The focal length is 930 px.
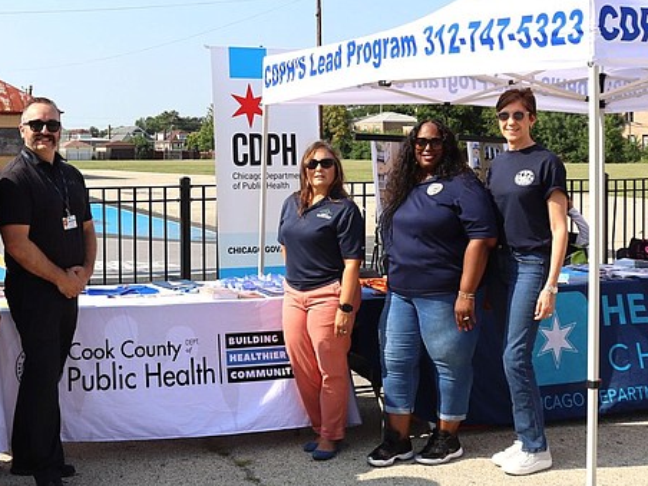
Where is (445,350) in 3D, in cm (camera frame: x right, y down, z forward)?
(58, 51, 446)

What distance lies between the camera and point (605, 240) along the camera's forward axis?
9.19 meters

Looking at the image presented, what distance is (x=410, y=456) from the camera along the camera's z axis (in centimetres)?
468

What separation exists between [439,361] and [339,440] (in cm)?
69

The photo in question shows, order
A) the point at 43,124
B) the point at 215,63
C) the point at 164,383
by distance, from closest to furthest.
the point at 43,124 → the point at 164,383 → the point at 215,63

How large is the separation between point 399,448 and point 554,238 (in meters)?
1.29

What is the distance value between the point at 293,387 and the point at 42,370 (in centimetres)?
145

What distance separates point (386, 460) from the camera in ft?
15.0

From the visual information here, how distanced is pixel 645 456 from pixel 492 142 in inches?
140

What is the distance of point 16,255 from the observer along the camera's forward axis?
3823 millimetres

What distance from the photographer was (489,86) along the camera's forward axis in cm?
709

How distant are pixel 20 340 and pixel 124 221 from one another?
16059 millimetres

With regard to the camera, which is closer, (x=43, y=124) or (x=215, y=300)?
(x=43, y=124)

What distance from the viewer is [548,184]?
4318mm

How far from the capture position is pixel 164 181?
32.8 metres

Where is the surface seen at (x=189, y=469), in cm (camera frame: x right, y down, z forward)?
(-67, 113, 458)

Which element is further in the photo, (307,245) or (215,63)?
(215,63)

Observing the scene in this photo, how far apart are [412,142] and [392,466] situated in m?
1.59

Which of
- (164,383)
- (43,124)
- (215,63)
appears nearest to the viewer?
(43,124)

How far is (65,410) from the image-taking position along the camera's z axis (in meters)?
4.65

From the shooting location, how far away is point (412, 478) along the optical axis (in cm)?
444

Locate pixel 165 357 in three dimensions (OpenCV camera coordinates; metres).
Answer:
(-0.82, 0.60, 4.78)
